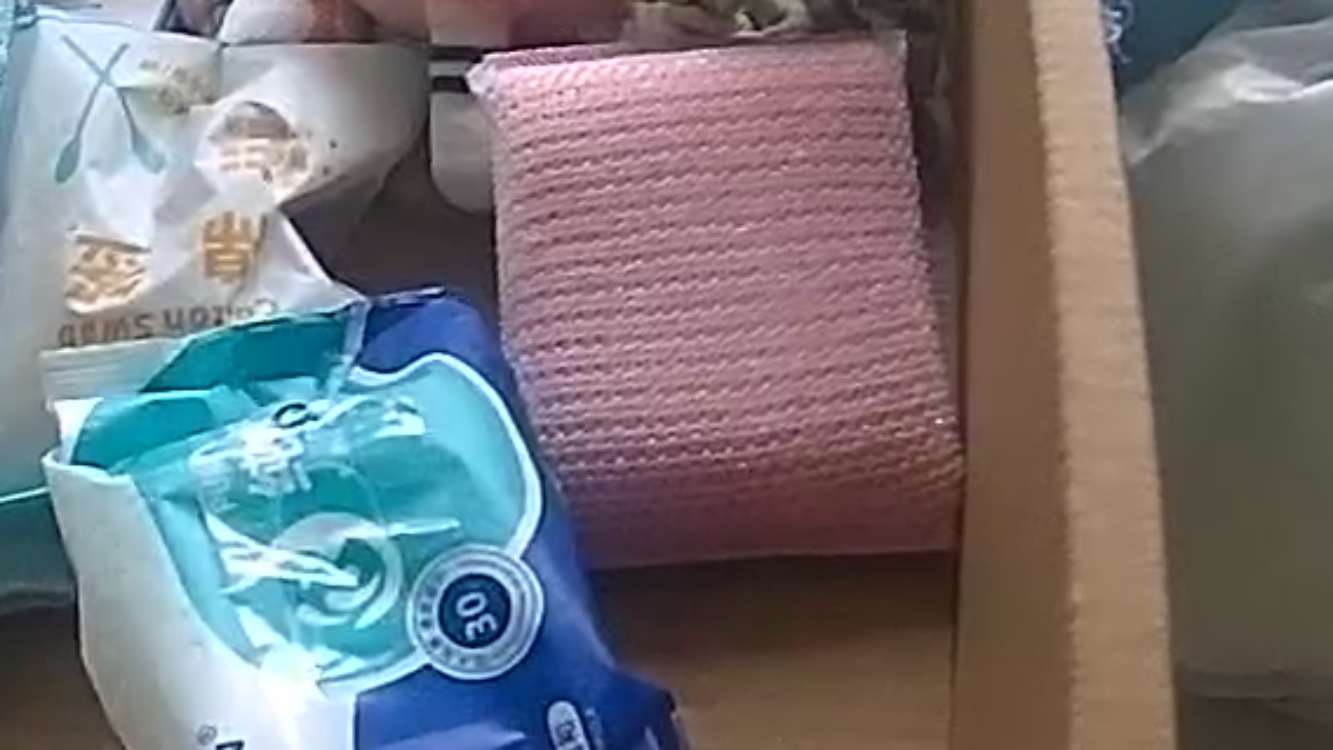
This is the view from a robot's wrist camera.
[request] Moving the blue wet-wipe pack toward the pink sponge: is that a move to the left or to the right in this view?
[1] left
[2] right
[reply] [2]
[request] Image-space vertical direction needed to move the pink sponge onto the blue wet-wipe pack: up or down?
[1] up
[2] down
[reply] [2]
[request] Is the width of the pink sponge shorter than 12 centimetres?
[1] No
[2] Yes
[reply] [2]
